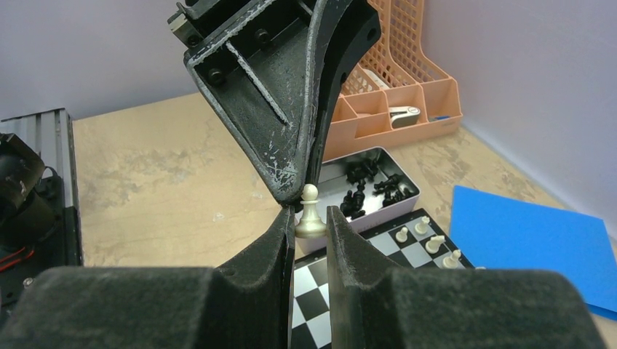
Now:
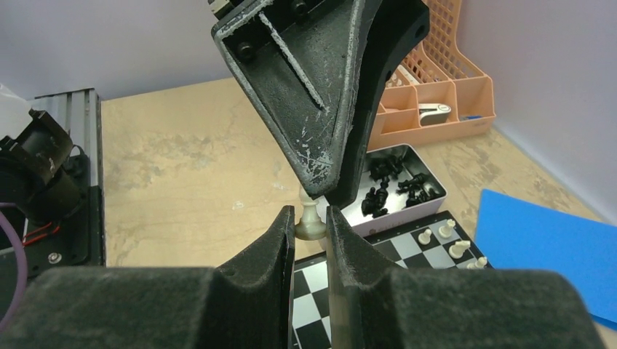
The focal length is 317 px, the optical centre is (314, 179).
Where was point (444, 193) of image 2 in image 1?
[417, 192]
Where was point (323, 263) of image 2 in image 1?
[305, 267]
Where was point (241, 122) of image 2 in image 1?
[218, 134]
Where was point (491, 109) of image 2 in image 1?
[458, 109]
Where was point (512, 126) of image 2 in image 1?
[479, 124]
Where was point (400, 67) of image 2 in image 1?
[370, 74]
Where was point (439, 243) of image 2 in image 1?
[416, 240]
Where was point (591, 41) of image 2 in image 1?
[541, 43]
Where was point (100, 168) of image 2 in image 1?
[74, 188]
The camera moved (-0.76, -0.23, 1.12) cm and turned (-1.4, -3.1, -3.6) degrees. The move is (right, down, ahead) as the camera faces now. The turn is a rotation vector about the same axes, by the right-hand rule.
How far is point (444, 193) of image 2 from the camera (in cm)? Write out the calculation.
In image 1: (417, 192)
Lens distortion: small
With the camera's turn undone = (417, 192) rotated by (1.4, 3.1, 3.6) degrees = (435, 192)
Parallax in x = 435 - 444 = -9 px, too small to triangulate
Depth ≈ 45.3 cm
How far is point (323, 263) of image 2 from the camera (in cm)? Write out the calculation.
In image 1: (305, 267)
Lens distortion: small
With the camera's turn undone = (305, 267) rotated by (1.4, 3.1, 3.6) degrees = (317, 258)
Parallax in x = 317 - 323 = -6 px, too small to triangulate
Depth ≈ 40.2 cm
